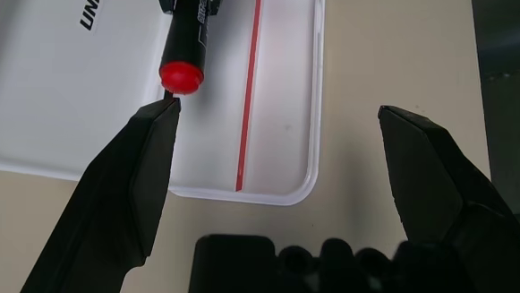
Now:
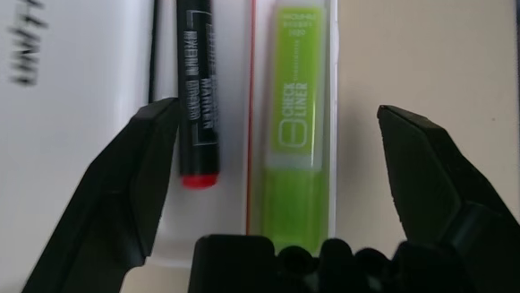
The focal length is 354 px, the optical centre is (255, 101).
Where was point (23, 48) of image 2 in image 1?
[89, 4]
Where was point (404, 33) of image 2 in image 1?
[377, 20]
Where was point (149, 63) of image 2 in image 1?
hidden
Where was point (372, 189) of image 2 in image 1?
[349, 140]
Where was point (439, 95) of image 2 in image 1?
[406, 65]
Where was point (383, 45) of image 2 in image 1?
[360, 28]
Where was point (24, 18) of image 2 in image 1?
out of view
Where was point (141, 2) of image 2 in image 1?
out of view
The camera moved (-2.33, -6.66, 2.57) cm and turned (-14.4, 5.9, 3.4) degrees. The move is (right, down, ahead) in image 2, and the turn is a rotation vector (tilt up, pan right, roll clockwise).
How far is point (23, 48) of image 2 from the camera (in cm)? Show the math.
Same point in image 1: (89, 4)
Lens distortion: small
Without the rotation = (89, 4) rotated by (14.4, -5.9, -3.4) degrees = (11, -97)
Parallax in y = -97 - 48 = -145 px
Pixels from centre = -97 - 101 = -198 px
Depth = (focal length * move down - pixels from centre * move ahead) / parallax = (354 * (-6.66) - (-198) * 2.57) / (-145) = (-2357.64 - (-508.86)) / (-145) = -1848.78 / (-145) = 12.8 cm
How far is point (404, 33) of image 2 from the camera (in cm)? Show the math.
Same point in image 1: (377, 20)
Lens distortion: small
Without the rotation = (377, 20) rotated by (14.4, -5.9, -3.4) degrees = (339, -84)
Parallax in y = -84 - 33 = -117 px
Pixels from centre = -84 - 101 = -185 px
Depth = (focal length * move down - pixels from centre * move ahead) / parallax = (354 * (-6.66) - (-185) * 2.57) / (-117) = (-2357.64 - (-475.45)) / (-117) = -1882.19 / (-117) = 16.1 cm
